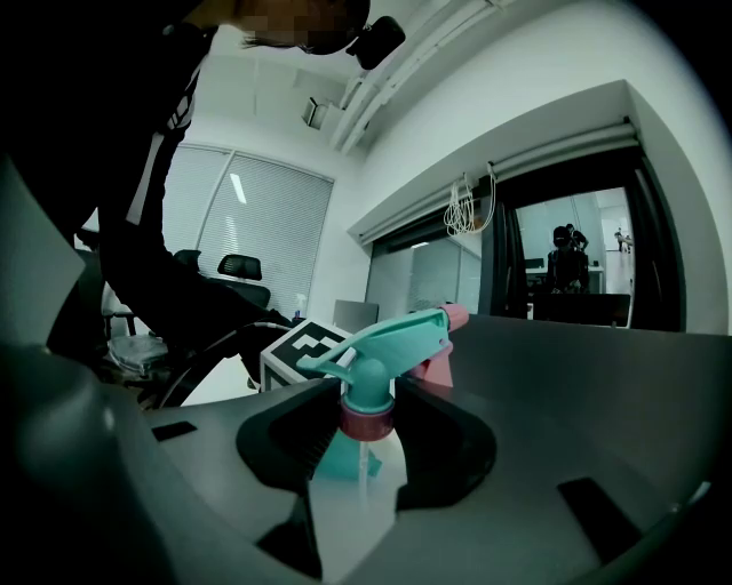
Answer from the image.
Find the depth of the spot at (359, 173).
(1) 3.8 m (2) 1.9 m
2

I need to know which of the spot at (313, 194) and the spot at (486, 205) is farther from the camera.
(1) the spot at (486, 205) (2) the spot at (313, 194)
2

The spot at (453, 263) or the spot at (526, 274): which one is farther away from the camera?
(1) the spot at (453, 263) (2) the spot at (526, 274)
1

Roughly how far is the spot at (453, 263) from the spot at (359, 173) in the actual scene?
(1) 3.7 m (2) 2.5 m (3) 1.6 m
3

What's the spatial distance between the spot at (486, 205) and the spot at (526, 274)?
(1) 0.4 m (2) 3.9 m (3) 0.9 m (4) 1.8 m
1

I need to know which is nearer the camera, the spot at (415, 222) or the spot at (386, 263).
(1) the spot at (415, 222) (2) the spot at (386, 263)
1

